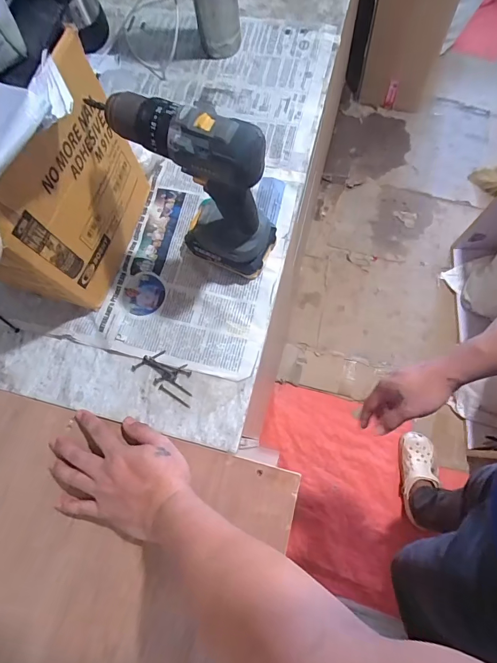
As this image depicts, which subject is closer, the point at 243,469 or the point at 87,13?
the point at 243,469

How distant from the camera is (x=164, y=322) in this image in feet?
1.683

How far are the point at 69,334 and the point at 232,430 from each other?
25.9 centimetres

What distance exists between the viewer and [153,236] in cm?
55.2

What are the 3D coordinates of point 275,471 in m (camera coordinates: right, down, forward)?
(0.032, 0.167, 0.444)

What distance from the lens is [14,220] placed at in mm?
352

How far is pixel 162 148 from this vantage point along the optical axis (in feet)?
1.163

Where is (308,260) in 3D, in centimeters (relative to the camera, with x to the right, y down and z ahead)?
(23.9, -28.4, 148.2)

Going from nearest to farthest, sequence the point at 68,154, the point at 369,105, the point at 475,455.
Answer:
the point at 68,154 → the point at 475,455 → the point at 369,105

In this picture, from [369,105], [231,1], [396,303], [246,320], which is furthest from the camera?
[369,105]

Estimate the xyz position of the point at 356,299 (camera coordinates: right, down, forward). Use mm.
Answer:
(415, -125, 1434)

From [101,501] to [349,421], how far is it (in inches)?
41.59

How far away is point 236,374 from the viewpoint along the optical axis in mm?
488

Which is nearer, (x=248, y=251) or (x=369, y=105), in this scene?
(x=248, y=251)

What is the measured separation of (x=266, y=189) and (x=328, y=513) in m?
1.100

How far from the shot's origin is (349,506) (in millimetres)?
1250

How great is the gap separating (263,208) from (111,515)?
0.442 meters

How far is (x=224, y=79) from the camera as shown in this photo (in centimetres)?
62.7

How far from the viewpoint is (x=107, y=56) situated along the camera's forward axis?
660 mm

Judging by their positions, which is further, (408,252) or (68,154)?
(408,252)

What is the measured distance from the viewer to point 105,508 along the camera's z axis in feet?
1.392

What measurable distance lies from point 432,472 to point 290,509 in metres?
1.001

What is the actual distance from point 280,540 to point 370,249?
1.292m
